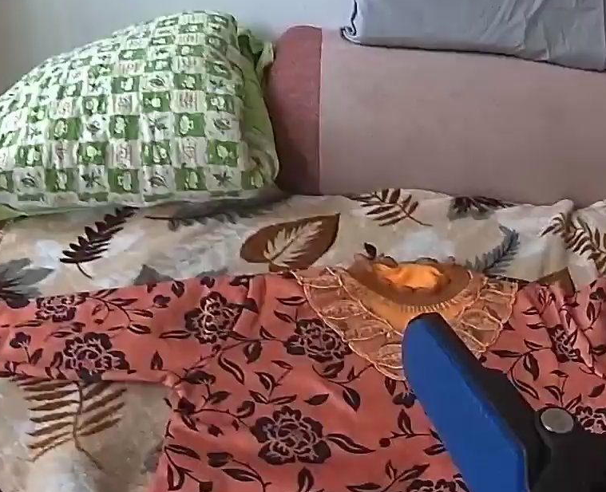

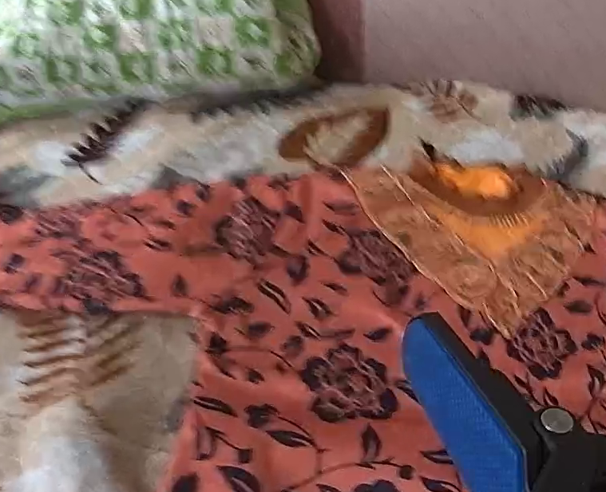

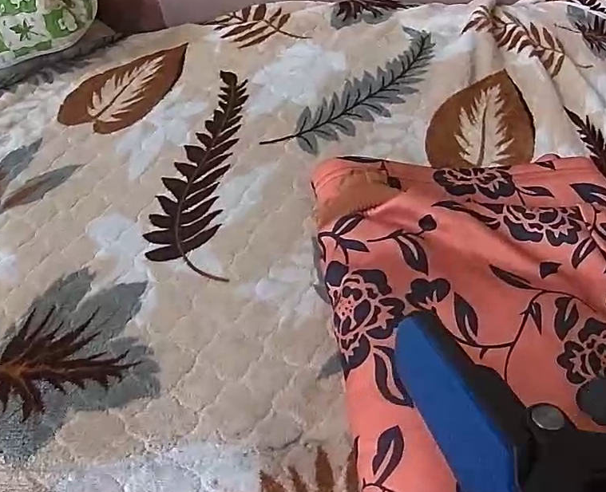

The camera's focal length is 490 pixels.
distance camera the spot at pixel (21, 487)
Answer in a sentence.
It's about 8.9 inches away.
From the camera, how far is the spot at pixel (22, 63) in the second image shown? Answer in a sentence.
I'd say 19.3 inches.
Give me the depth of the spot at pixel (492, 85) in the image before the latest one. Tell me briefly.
Roughly 25.8 inches from the viewpoint.
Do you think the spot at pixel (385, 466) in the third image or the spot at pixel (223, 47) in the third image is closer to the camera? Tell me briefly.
Closer: the spot at pixel (385, 466) in the third image
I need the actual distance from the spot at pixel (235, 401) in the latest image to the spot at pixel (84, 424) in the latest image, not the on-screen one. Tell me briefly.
3.6 inches
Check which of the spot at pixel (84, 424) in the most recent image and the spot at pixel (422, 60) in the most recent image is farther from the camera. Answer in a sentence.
The spot at pixel (422, 60) in the most recent image, it's more distant.
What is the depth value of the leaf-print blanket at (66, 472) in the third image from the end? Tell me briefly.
Roughly 13.9 inches from the viewpoint.
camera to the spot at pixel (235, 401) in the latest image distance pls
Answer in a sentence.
Its depth is about 11.0 inches.
